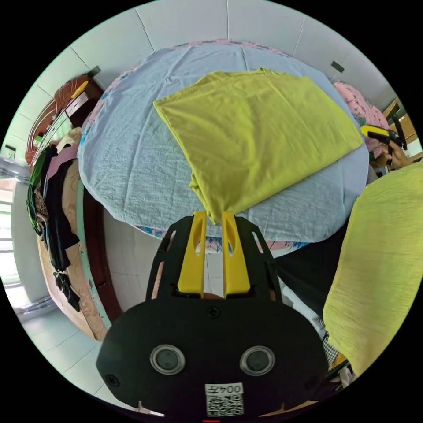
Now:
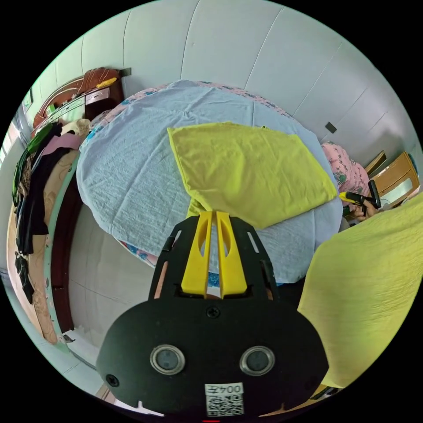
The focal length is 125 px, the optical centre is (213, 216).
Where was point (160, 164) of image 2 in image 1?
[154, 138]
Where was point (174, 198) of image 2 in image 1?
[176, 168]
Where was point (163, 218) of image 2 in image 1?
[168, 191]
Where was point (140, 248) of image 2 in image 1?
[154, 227]
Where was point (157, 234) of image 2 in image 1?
[167, 209]
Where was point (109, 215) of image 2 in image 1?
[118, 205]
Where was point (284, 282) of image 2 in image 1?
[310, 241]
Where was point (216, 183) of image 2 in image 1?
[217, 138]
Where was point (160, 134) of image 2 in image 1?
[146, 109]
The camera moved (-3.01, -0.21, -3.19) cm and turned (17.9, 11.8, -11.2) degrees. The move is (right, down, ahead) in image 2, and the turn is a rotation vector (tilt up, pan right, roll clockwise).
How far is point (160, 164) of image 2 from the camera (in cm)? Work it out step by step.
Same point in image 1: (154, 138)
Lens distortion: too large to triangulate
Estimated depth ≈ 33.4 cm
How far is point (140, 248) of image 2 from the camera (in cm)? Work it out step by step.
Same point in image 1: (154, 227)
Lens distortion: too large to triangulate
Estimated depth ≈ 24.7 cm
